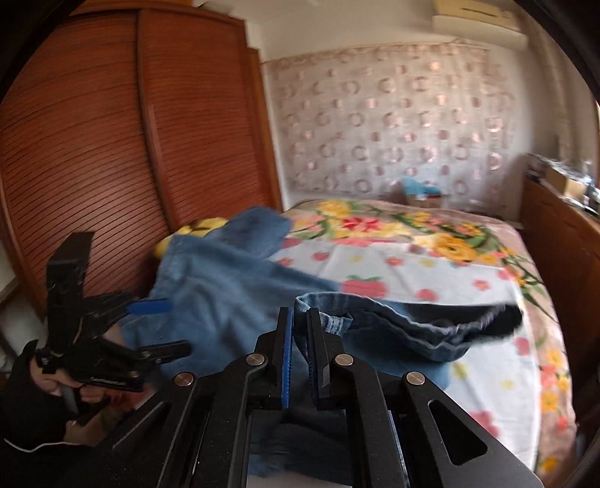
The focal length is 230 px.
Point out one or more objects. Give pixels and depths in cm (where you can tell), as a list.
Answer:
- leg hem (329,319)
- white flowered sheet (449,278): 37.2 cm
- floral blanket (431,225): 114.2 cm
- wooden wardrobe (93,150)

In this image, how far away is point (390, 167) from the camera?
1879 mm

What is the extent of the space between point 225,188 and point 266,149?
427mm

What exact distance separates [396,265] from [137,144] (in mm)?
945

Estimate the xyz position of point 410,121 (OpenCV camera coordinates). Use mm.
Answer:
(956, -1166, 1593)

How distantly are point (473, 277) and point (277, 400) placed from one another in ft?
1.462

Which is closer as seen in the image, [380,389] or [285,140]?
[380,389]

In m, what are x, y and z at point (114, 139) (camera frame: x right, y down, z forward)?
(-0.657, -0.429, 0.577)

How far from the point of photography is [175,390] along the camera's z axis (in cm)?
6.3

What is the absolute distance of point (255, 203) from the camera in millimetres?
1373

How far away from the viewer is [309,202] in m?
1.573

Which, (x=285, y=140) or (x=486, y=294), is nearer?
(x=486, y=294)

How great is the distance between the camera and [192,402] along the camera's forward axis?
2.41 inches

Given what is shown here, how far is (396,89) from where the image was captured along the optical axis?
1494 millimetres

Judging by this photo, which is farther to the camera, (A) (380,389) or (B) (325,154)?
(B) (325,154)

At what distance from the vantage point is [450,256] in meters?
0.886

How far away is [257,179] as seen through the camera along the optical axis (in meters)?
1.355

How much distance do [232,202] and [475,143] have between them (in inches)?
76.37
